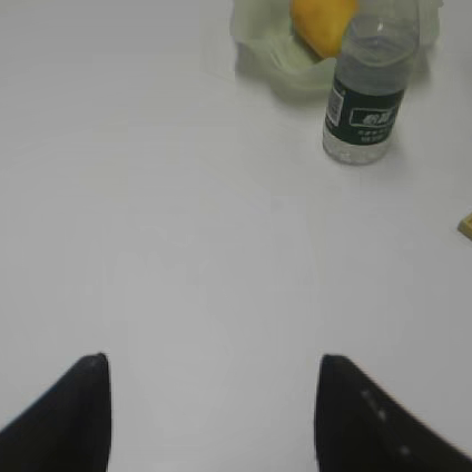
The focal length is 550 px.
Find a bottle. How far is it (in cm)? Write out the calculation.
Position in the image: (381, 39)
Endpoints: (337, 70), (404, 87)
Apparent size = √((404 - 337)² + (87 - 70)²) = 69 px
Physical size ≈ 5.4 cm
Depth = focal length · physical size / apparent size = 550 · 5.4 / 69 = 43.0 cm
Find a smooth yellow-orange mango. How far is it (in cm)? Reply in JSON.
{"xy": [322, 21], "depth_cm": 54.4}
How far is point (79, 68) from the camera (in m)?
0.59
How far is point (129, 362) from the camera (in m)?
0.39
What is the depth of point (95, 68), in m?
0.59
